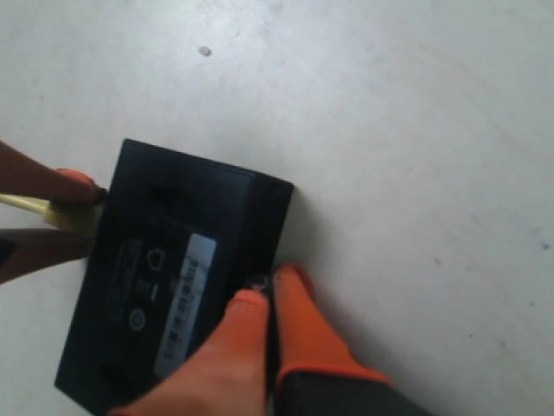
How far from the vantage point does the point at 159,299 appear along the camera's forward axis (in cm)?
11.8

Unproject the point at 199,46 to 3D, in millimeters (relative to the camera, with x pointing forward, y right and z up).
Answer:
(160, -29, 61)

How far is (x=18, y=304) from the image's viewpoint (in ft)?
0.641

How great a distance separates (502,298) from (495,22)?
0.231 feet

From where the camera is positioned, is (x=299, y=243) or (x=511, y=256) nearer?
(x=511, y=256)

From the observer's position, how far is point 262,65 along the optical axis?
145mm

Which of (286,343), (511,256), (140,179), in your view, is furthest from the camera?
(140,179)

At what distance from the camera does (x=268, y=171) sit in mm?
140

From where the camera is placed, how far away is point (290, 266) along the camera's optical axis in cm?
12.8

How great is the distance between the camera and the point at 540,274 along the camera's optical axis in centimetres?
10.2

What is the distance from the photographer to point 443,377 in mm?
109

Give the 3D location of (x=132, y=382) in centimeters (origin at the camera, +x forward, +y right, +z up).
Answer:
(12.1, -3.9, -4.7)

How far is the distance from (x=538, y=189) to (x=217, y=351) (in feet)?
0.271

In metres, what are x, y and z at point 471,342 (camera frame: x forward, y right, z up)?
(0.107, 0.047, -0.032)

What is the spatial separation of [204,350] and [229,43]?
0.113 m

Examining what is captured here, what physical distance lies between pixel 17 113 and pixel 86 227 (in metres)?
0.105

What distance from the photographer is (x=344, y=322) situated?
122mm

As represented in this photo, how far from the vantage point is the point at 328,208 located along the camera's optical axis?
128mm

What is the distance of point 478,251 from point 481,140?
0.028m

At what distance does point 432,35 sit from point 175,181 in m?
0.082

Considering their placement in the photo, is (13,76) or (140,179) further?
(13,76)

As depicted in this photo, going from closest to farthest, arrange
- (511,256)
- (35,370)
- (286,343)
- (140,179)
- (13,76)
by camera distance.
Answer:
(286,343) → (511,256) → (140,179) → (35,370) → (13,76)

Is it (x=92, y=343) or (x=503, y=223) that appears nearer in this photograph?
(x=503, y=223)
